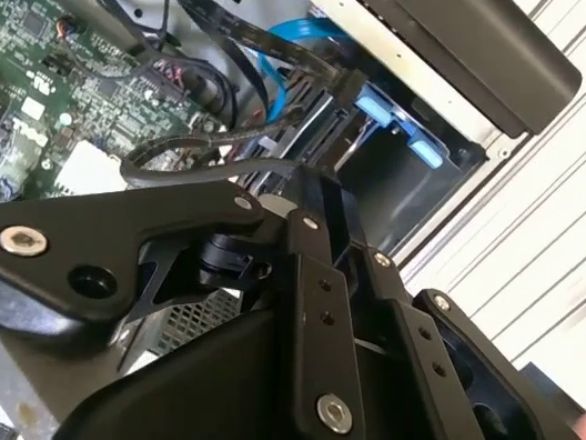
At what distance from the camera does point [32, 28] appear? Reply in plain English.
The z-distance from the camera to point [32, 28] is 29.9 centimetres.
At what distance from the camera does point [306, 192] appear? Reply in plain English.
The z-distance from the camera to point [306, 192] is 14.4 centimetres.
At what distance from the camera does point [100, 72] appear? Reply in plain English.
The z-distance from the camera to point [100, 72] is 31.0 centimetres.
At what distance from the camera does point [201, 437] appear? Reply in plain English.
The z-distance from the camera to point [201, 437] is 6.2 centimetres.
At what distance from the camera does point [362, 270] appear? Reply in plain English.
The z-distance from the camera to point [362, 270] is 12.3 centimetres.
